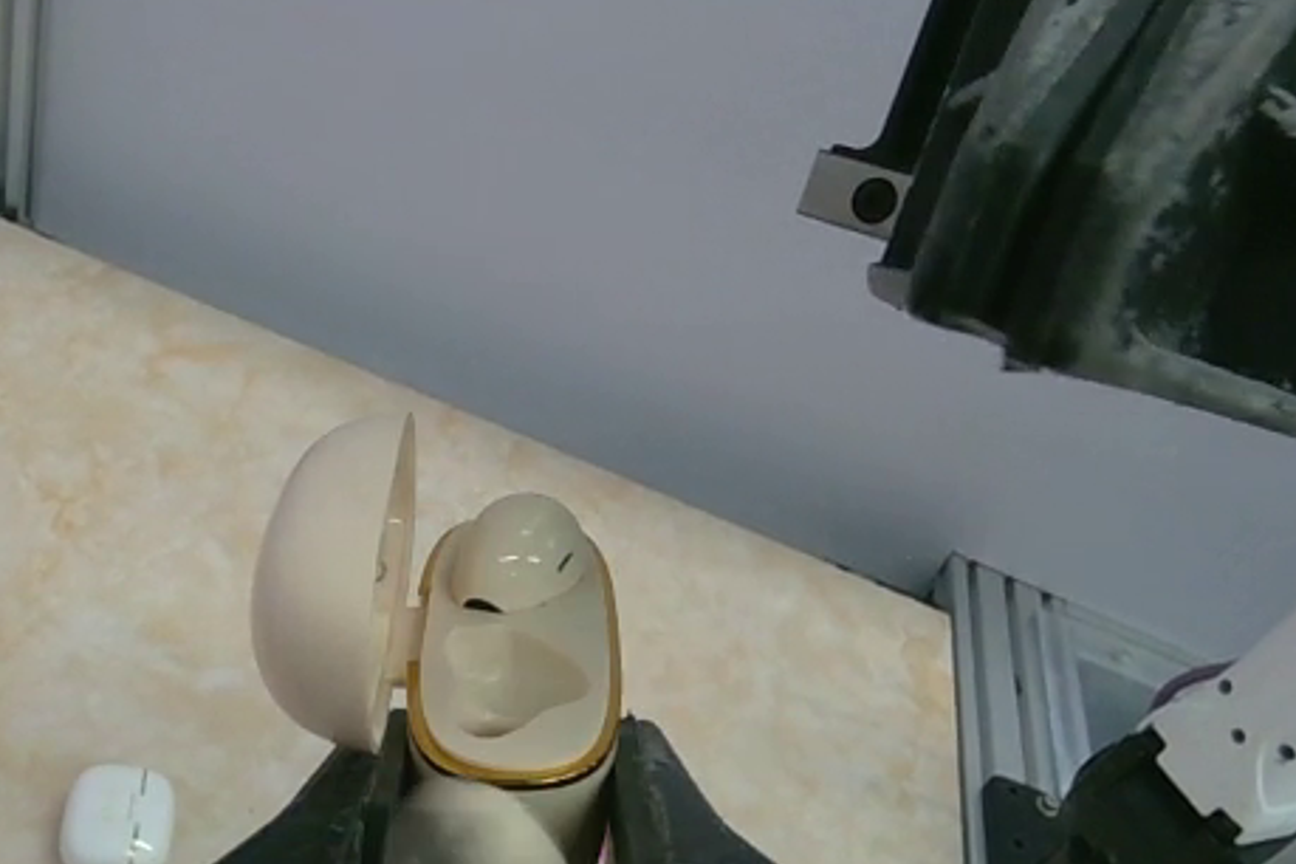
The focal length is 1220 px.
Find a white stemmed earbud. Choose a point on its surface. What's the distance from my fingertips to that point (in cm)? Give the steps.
Where the fingertips would meet: pixel (505, 751), depth: about 14.9 cm
White stemmed earbud: pixel (523, 552), depth: about 13.7 cm
Forward = object depth - fingertip depth = 13.7 - 14.9 = -1.2 cm
Right of the fingertips: about 0.2 cm
Down from the fingertips: about -2.4 cm
Straight-line distance = sqrt(forward^2 + right^2 + down^2) = sqrt((-1.2)^2 + 0.2^2 + (-2.4)^2) = 2.7 cm
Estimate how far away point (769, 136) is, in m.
0.734
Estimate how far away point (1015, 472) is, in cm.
83.9
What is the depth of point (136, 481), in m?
0.690
